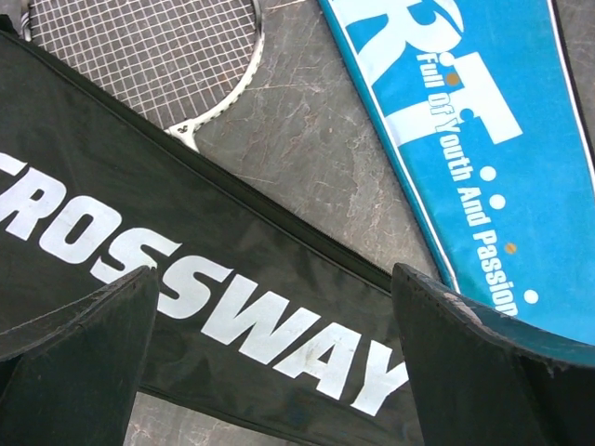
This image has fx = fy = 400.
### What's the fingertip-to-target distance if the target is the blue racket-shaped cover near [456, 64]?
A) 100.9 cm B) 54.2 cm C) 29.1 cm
C

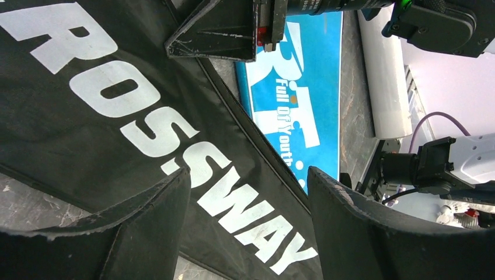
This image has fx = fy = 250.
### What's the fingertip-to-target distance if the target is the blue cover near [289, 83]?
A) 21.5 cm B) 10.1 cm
A

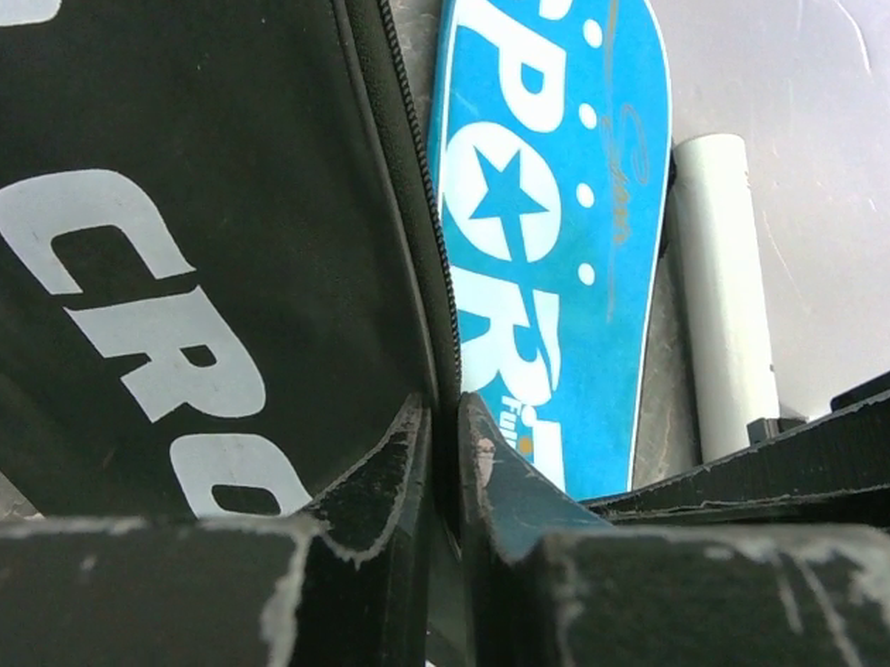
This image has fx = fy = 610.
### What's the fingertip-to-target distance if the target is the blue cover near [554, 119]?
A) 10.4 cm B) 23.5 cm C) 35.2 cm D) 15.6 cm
C

